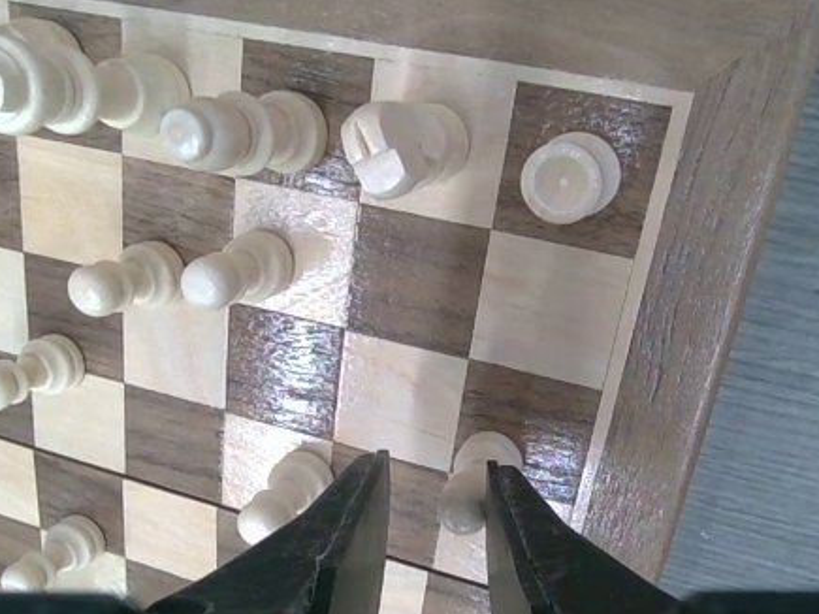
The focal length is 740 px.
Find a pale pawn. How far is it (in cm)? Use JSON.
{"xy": [300, 475], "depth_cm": 18.0}
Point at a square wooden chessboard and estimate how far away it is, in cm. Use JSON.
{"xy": [441, 315], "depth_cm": 16.7}
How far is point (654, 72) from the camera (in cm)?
13.9
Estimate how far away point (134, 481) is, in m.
0.207
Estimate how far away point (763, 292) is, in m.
0.170
